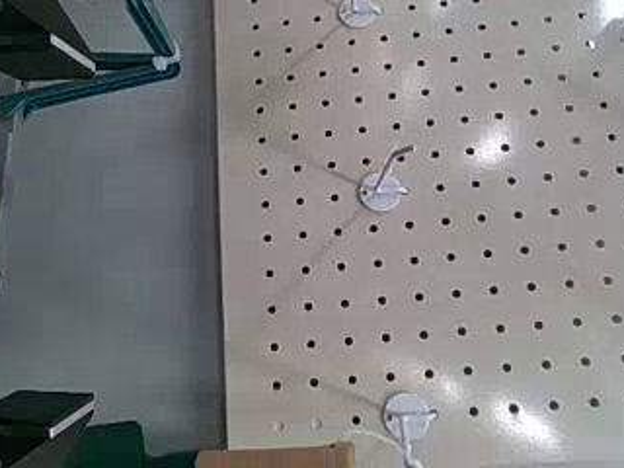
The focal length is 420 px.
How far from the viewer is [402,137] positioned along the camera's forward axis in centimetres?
35.9

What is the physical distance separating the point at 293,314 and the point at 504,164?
0.691ft

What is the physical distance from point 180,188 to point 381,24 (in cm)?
23.7

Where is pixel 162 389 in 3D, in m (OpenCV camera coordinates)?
(-0.127, 0.133, 0.354)

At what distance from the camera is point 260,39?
389mm

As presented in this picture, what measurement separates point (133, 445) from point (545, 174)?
35.3 cm

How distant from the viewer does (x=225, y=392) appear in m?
0.32

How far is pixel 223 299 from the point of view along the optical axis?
1.113 ft

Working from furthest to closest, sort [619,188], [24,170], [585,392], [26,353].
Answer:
[24,170] → [26,353] → [619,188] → [585,392]

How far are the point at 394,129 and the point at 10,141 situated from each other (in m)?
0.28

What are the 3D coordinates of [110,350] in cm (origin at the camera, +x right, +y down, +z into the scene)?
(-17.7, 10.2, 36.3)

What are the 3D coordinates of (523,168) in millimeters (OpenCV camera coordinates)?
(172, -53, 347)

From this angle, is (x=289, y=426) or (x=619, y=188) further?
(x=619, y=188)

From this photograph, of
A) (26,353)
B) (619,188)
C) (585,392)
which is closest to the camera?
(585,392)

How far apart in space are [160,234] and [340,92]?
0.21 meters

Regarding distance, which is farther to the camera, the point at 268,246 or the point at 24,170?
the point at 24,170

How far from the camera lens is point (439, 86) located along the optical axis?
367mm

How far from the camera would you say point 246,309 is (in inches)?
13.22

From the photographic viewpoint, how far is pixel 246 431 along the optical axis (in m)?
0.32

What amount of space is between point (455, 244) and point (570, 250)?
8.8 centimetres

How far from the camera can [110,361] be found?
361 millimetres

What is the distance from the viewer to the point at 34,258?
0.39 m

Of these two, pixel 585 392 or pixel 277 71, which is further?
pixel 277 71
